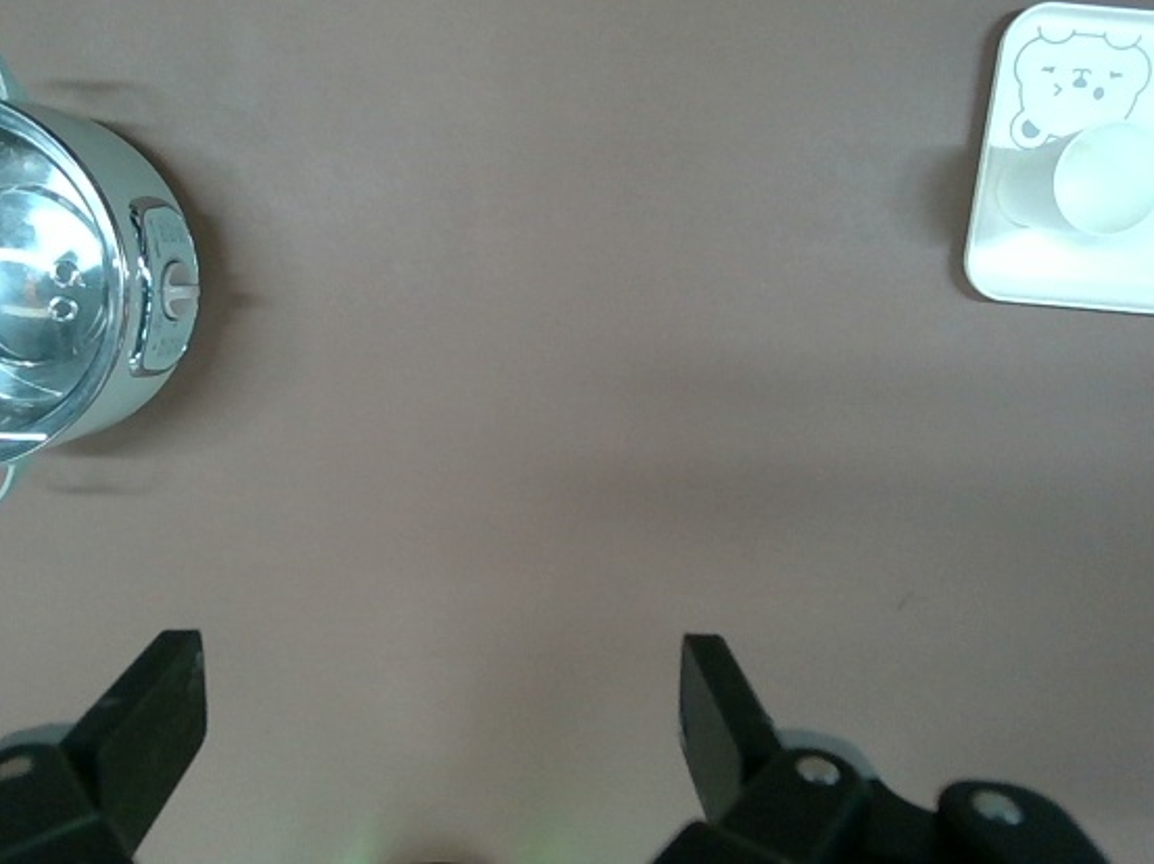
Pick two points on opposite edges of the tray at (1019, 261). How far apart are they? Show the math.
Physical size ≈ 22.5 cm
Opposite edges: (1059, 3), (1059, 305)
Size in the image = 305 − 3 = 302 px
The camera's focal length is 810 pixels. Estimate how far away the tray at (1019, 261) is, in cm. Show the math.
Depth = focal length × physical size ÷ size in the image = 810 × 22.5 ÷ 302 = 60.3 cm
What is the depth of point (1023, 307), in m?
0.63
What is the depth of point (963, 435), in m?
0.65
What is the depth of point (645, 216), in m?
0.63
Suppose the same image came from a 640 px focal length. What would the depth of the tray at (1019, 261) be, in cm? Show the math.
Depth = focal length × physical size ÷ size in the image = 640 × 22.5 ÷ 302 = 47.7 cm
